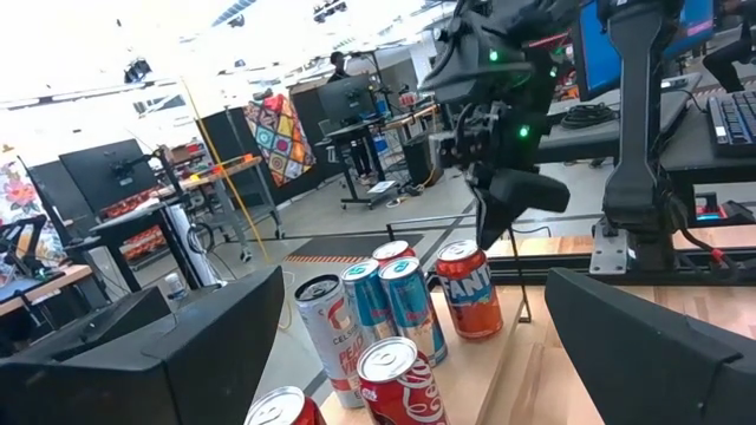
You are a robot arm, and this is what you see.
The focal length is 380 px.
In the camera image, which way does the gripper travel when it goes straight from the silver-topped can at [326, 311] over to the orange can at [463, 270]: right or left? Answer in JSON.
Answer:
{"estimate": "right"}
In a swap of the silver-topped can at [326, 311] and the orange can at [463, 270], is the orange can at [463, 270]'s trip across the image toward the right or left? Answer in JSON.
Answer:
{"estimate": "left"}
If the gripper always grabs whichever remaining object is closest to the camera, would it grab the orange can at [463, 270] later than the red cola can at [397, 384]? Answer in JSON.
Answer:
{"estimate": "yes"}
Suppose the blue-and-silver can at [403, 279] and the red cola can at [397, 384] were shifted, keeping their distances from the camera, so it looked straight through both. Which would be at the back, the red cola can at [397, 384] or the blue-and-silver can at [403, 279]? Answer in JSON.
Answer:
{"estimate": "the blue-and-silver can"}
